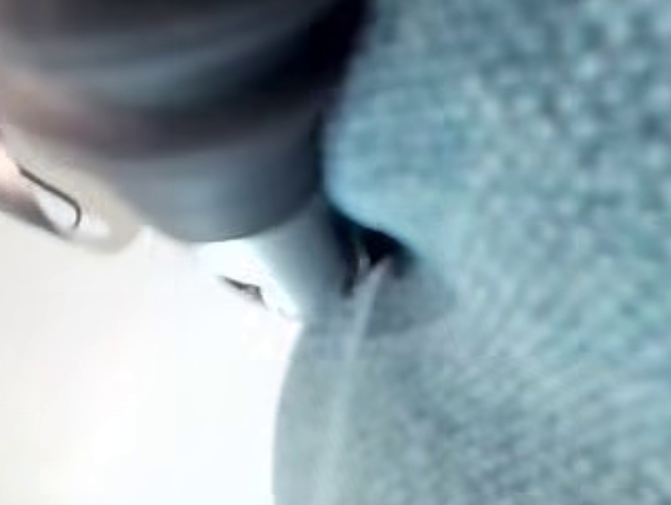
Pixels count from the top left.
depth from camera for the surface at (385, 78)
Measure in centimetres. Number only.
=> 7.3
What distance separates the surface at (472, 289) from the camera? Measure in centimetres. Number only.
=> 7.6
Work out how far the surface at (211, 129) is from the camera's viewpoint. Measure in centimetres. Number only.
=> 7.6
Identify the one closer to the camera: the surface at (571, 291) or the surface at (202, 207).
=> surface at (571, 291)
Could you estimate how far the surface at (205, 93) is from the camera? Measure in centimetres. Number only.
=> 7.2
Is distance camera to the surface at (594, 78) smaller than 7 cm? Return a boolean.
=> true
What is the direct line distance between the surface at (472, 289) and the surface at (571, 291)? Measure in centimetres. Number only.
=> 1.4
